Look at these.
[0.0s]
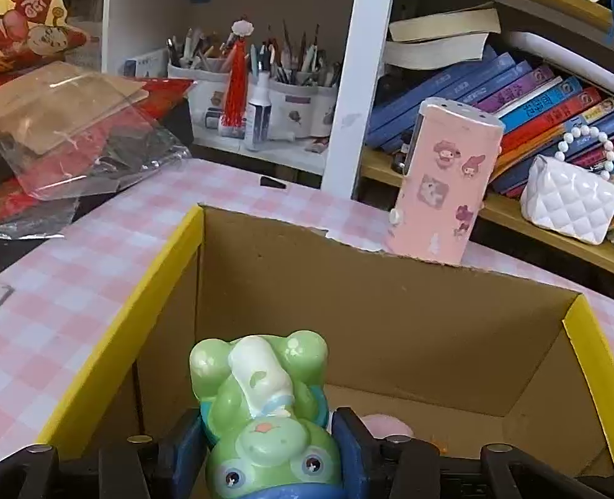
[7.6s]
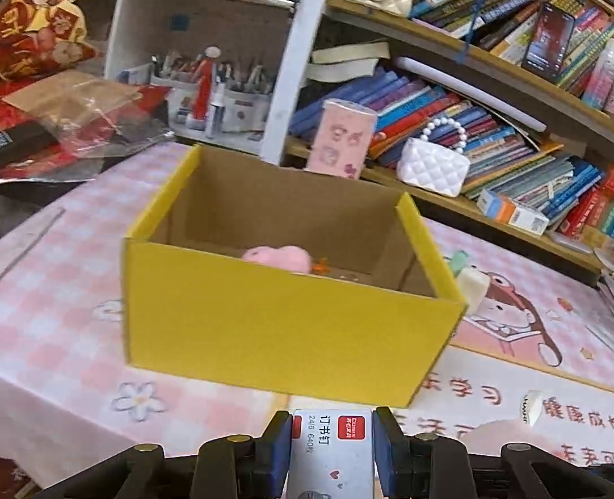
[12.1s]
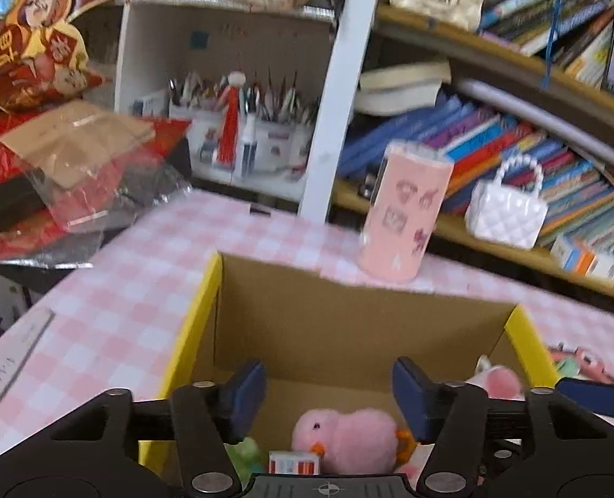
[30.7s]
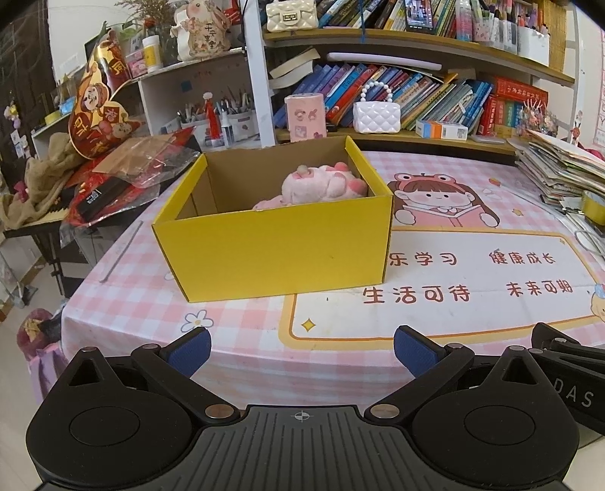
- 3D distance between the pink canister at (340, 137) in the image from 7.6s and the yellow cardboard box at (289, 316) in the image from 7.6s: 41 centimeters.
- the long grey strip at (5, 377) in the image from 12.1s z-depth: 26 centimeters.
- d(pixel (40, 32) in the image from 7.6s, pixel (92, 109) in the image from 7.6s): 30 centimeters.
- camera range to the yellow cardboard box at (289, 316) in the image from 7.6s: 29 centimeters.
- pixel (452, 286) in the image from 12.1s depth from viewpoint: 52 centimeters.
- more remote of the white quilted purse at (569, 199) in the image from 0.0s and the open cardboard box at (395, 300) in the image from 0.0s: The white quilted purse.
